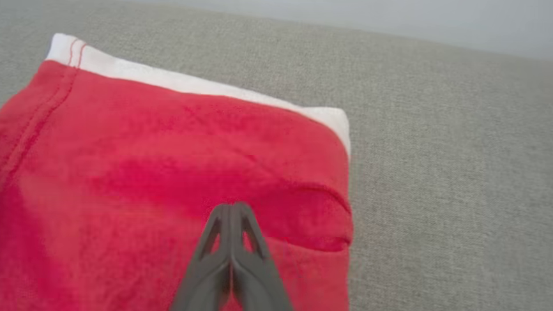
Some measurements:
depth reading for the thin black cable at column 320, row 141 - Thin black cable not found
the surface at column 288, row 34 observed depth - 11in
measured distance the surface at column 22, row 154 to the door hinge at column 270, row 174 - Not in view
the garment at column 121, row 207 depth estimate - 5in
